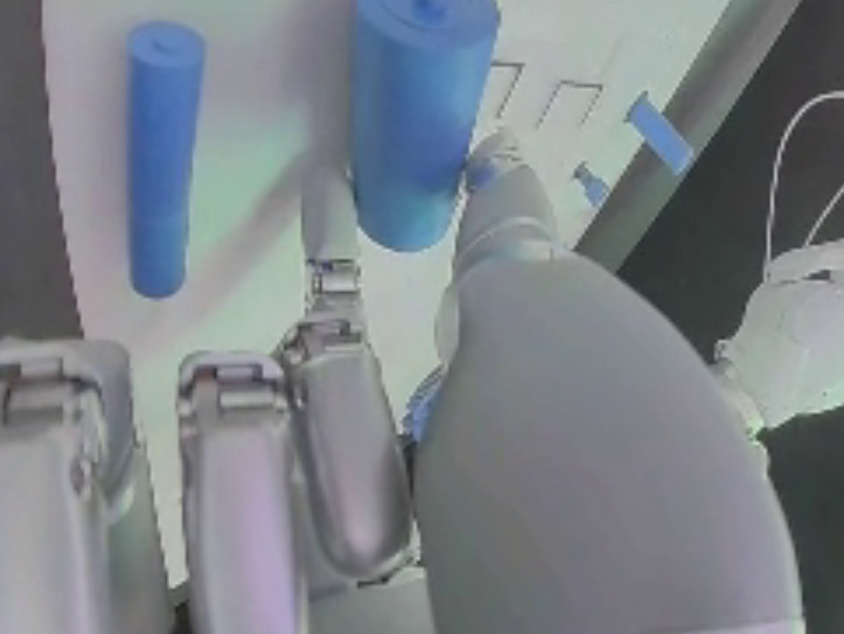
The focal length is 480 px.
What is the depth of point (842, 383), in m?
0.293
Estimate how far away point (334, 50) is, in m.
0.111
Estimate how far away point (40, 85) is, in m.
0.069
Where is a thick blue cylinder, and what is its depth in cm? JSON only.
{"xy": [166, 57], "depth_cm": 7.1}
